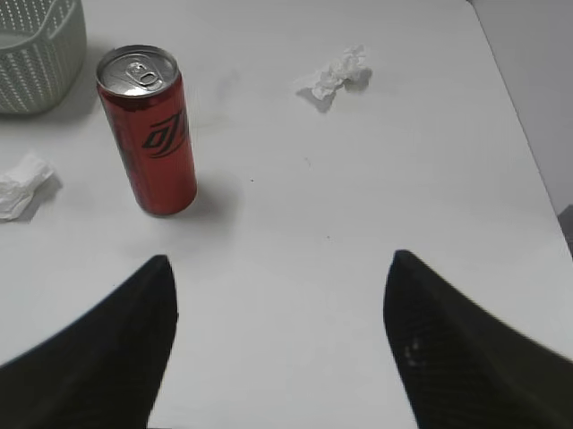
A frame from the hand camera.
Q: how far are the fingertips from the crumpled white tissue? Measure in inches.
13.8 inches
In the image from the wrist camera, what shift lines the gripper up on the pale sage-green perforated plastic basket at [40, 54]? Measure in inches.
Left: 8.5 inches, then up: 1.0 inches
